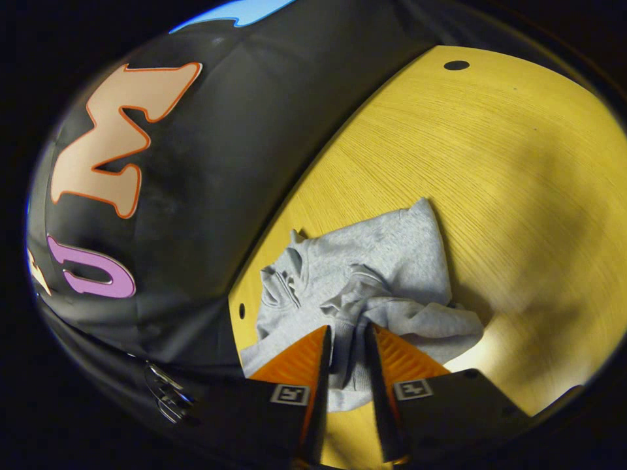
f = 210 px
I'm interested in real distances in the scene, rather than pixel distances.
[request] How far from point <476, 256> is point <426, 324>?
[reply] Estimated: 10.4 centimetres.
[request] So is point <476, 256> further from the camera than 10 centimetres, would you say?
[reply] yep
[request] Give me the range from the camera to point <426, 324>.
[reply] Depth: 10.7 centimetres.
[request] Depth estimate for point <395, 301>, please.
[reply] About 13.1 centimetres.
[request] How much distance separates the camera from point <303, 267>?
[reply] 31.9 centimetres, roughly.
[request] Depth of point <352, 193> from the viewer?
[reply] About 32.5 centimetres from the camera.
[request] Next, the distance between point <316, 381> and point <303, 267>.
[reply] Estimated: 25.0 centimetres.
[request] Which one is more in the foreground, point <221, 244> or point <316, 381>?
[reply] Point <316, 381> is in front.
